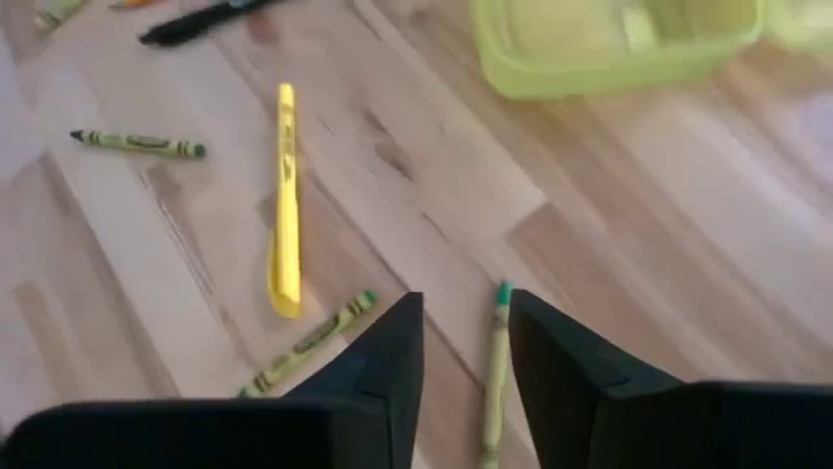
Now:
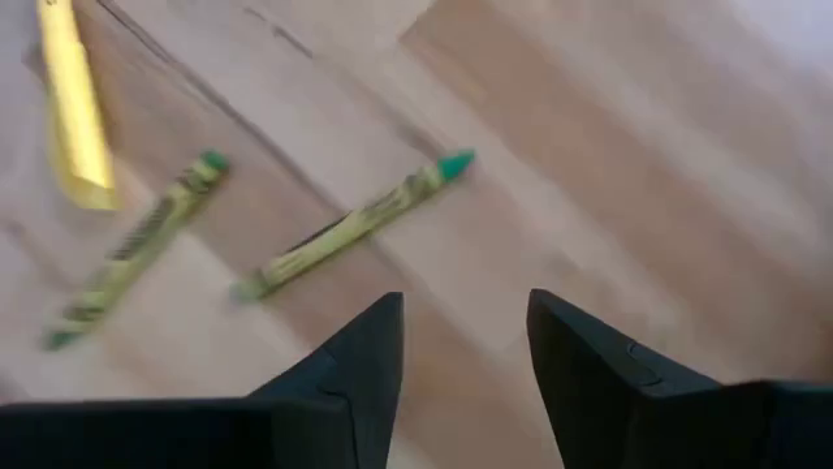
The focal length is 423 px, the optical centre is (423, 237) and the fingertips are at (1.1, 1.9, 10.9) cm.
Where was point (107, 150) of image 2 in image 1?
[300, 277]
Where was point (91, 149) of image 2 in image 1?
[294, 276]
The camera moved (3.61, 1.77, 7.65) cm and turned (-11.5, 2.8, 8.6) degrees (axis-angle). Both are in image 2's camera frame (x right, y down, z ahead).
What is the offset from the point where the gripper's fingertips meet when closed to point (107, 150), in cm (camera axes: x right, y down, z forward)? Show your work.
Same point in image 1: (300, 277)
Lens distortion: small
Without the rotation = (300, 277) rotated by (11.5, -2.8, -8.6) degrees = (279, 212)
Parallax in x = 279 - 107 = 172 px
Pixels from centre = 279 - 423 = -144 px
Depth = (focal length · move right - pixels from centre · move ahead) / parallax = (423 · 3.61 - (-144) · 7.65) / 172 = (1527.03 - (-1101.6)) / 172 = 2628.63 / 172 = 15.3 cm
Right of the camera ≈ -11.6 cm
Down from the camera ≈ -3.2 cm
Offset = (right, down, depth) - fingertips = (-11.6, -3.2, 15.3) - (1.1, 1.9, 10.9) = (-12.7, -5.1, 4.4) cm
Between the fingers? no
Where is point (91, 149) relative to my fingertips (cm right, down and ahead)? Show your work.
Same point in image 1: (294, 276)
Lens distortion: small
Without the rotation = (294, 276) rotated by (11.5, -2.8, -8.6) degrees = (272, 212)
Parallax in x = 272 - 91 = 181 px
Pixels from centre = 272 - 423 = -151 px
Depth = (focal length · move right - pixels from centre · move ahead) / parallax = (423 · 3.61 - (-151) · 7.65) / 181 = (1527.03 - (-1155.15)) / 181 = 2682.18 / 181 = 14.8 cm
Right of the camera ≈ -11.8 cm
Down from the camera ≈ -3.2 cm
Offset = (right, down, depth) - fingertips = (-11.8, -3.2, 14.8) - (1.1, 1.9, 10.9) = (-12.9, -5.1, 3.9) cm
Between the fingers? no
